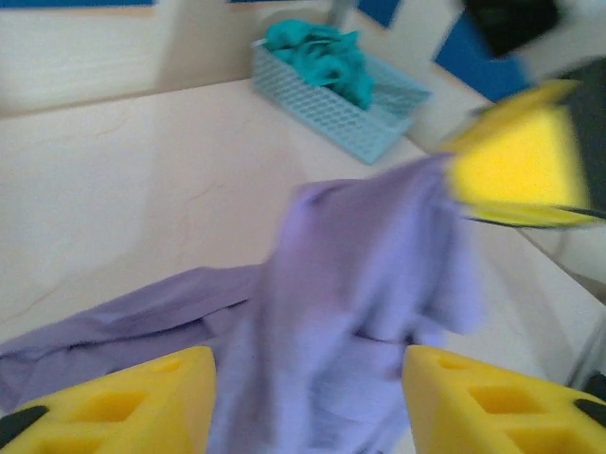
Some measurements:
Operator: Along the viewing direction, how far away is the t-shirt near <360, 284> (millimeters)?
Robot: Maybe 138 mm.
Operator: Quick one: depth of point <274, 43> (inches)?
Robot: Maybe 25.2 in.
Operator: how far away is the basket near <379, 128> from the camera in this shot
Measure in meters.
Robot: About 0.583 m from the camera.
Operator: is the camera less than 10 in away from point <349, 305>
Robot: Yep
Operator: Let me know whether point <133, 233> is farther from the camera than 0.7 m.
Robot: Nope
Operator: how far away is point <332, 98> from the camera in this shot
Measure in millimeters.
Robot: Point <332, 98> sits about 601 mm away.
